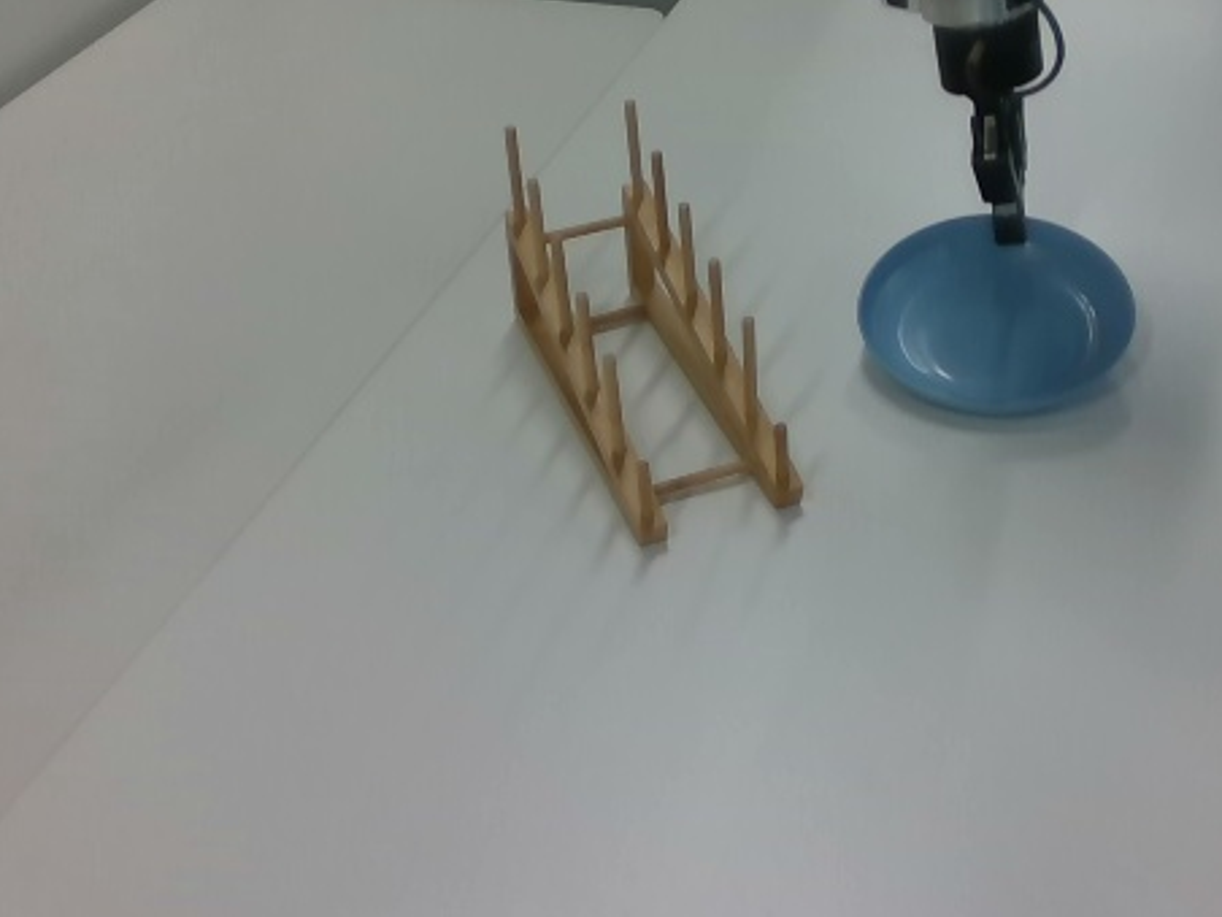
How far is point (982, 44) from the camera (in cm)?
120.5
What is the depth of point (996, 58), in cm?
118.5
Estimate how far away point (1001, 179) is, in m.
1.212
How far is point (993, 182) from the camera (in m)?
1.216
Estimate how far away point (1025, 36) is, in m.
1.186
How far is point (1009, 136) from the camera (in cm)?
121.6
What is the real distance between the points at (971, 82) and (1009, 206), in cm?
11.0
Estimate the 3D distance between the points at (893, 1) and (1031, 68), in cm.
12.1
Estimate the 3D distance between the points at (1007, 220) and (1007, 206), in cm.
1.1
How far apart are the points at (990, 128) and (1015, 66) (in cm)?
4.8
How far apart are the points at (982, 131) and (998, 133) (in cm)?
1.2
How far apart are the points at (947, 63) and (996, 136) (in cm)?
6.5
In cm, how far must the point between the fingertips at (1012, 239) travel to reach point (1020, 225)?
1.8
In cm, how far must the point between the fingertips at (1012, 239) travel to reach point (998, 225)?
1.9
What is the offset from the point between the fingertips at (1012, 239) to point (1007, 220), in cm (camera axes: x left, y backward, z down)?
0.9, 2.2, -1.2
